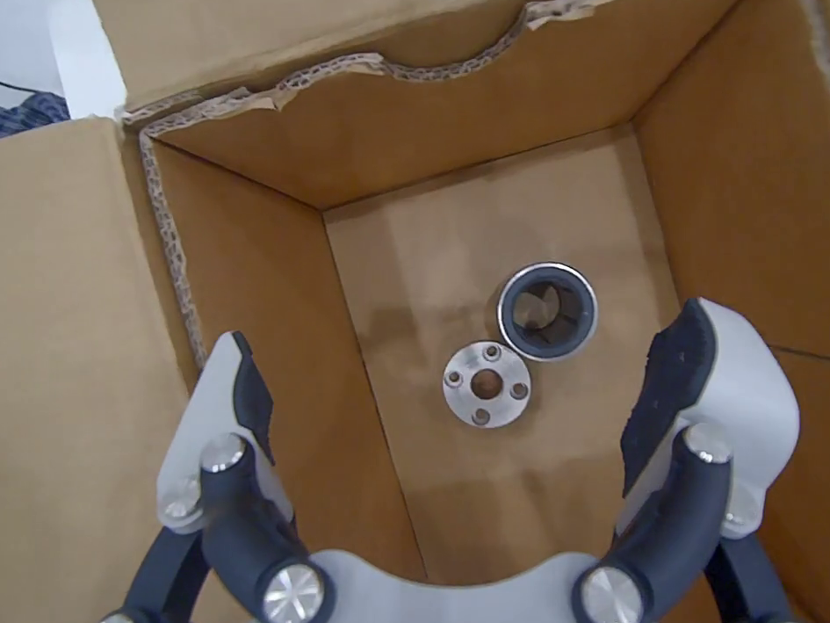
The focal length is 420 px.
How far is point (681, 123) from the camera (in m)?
0.21
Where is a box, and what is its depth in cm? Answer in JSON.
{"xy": [404, 85], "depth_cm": 15.3}
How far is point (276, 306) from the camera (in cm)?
19.8
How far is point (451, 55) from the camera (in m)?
0.15
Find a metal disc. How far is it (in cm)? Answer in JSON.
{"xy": [487, 382], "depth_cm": 27.0}
